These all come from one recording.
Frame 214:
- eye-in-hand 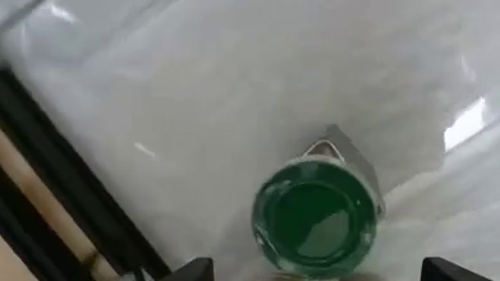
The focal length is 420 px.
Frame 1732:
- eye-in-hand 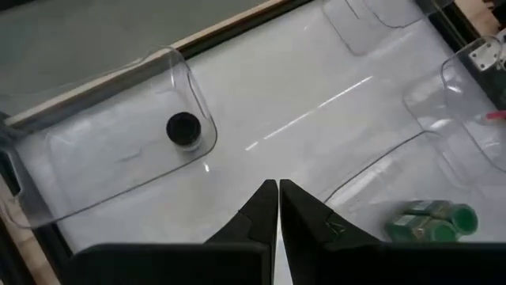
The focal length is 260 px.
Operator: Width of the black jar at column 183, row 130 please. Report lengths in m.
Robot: 0.044 metres
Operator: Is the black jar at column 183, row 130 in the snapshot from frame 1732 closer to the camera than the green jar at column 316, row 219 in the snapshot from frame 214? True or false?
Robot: false
